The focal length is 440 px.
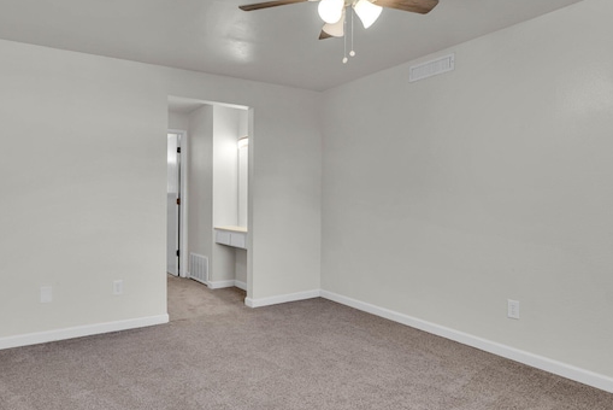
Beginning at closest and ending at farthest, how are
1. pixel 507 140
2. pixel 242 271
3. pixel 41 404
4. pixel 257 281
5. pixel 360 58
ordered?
pixel 41 404 < pixel 507 140 < pixel 360 58 < pixel 257 281 < pixel 242 271

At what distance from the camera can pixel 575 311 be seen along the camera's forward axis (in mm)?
2849

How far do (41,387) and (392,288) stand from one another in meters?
2.85

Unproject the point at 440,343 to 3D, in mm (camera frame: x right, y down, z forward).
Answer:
(1042, 1076, 3529)

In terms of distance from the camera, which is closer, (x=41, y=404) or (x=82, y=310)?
(x=41, y=404)

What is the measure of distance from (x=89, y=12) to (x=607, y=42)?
3217 mm

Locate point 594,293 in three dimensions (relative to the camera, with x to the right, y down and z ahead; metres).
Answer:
(1.74, 0.53, 2.76)

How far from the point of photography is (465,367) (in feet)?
10.0

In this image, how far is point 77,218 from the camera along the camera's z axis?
3.60 m

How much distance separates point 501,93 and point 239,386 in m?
2.69

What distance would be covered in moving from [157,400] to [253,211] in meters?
2.34

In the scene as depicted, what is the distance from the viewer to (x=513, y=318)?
10.5 feet

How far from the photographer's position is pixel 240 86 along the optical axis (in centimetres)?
446

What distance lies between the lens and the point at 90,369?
9.64 feet

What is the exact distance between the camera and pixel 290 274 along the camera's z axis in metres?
4.84

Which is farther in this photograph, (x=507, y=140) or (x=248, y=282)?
(x=248, y=282)

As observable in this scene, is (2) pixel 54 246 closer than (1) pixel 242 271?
Yes

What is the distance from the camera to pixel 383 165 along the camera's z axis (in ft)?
13.9

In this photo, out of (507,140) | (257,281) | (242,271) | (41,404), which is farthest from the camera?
(242,271)

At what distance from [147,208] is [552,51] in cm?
337

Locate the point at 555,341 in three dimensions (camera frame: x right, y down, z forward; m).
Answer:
(1.61, 0.88, 2.95)

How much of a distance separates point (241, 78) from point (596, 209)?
3.24 metres

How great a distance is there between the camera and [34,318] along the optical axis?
3.43 m
